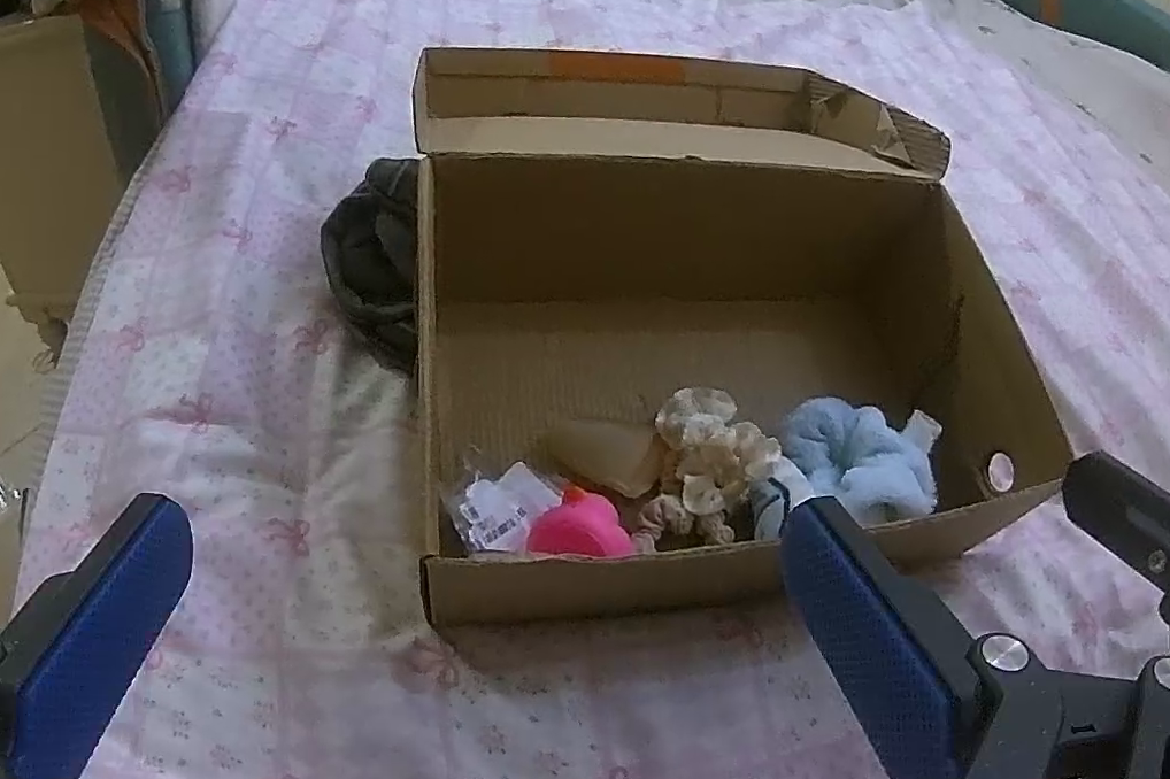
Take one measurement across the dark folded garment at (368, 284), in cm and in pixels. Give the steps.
Physical size ≈ 10.5 cm
Edge pixels: (368, 351), (369, 165)
Size in the image = √((369 - 368)² + (351 - 165)²) = 186 px
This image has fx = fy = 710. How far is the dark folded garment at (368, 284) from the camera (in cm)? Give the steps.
Distance = focal length · physical size / size in the image = 710 · 10.5 / 186 = 40.1 cm
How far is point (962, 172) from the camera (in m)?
0.554
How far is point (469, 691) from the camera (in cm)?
24.1
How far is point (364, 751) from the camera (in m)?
0.220
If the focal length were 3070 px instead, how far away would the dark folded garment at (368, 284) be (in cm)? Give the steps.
Distance = focal length · physical size / size in the image = 3070 · 10.5 / 186 = 173.3 cm
